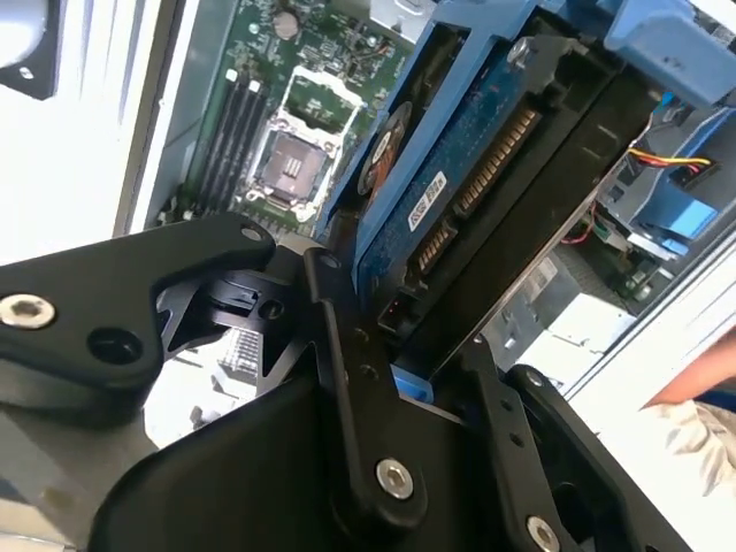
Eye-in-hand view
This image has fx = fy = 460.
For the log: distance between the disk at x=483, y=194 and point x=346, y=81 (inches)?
14 inches
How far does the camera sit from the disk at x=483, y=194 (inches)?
4 inches
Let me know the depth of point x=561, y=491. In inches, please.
4 inches
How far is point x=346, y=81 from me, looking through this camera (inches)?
16 inches
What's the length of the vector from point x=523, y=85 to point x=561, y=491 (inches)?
3 inches
